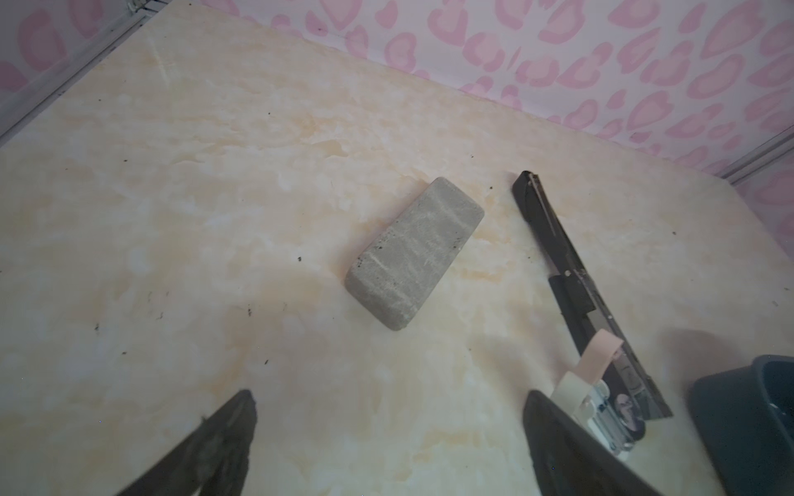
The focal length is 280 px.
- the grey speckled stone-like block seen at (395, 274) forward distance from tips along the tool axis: 5 inches
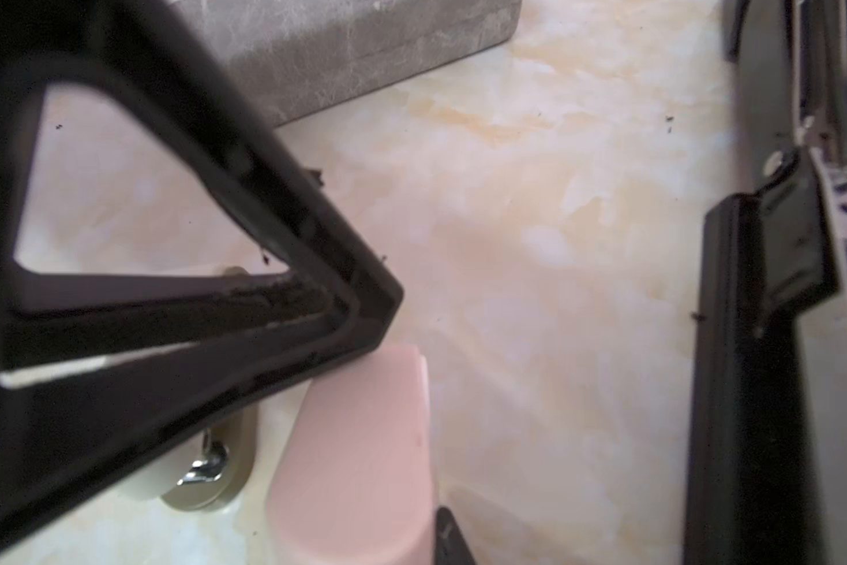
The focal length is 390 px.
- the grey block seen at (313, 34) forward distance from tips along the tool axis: 5 inches
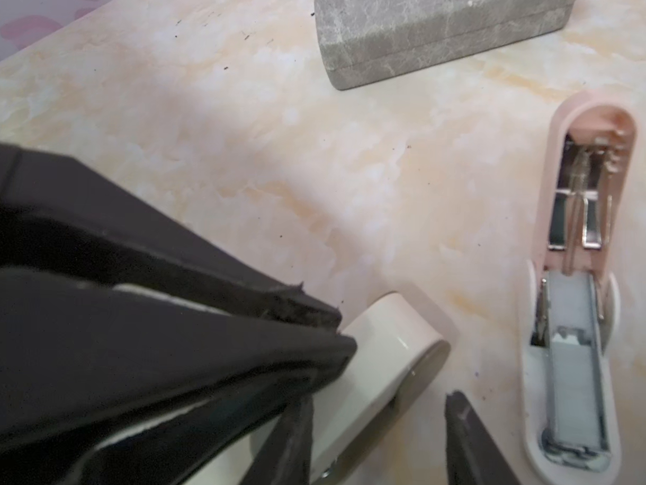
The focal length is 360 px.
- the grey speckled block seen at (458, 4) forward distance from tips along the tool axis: 7 inches
